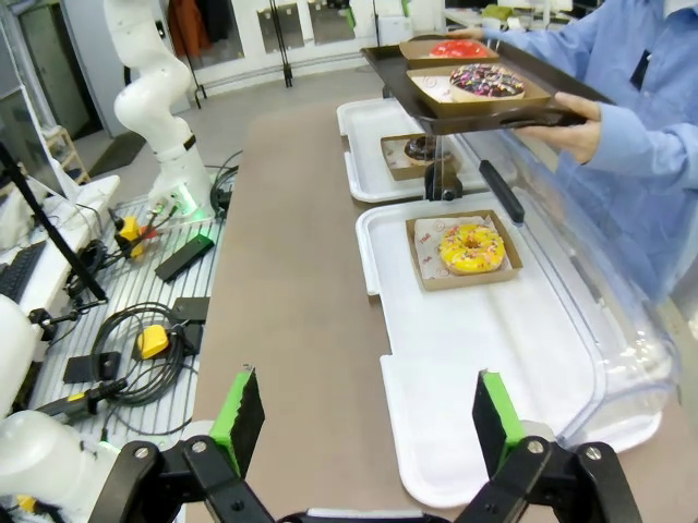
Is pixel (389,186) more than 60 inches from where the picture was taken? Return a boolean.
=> false
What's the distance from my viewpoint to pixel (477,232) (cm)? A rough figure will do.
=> 55
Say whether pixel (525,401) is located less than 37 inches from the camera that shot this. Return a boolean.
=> true
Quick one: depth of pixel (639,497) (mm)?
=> 286
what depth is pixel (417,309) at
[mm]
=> 508
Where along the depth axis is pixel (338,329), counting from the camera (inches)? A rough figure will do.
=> 20
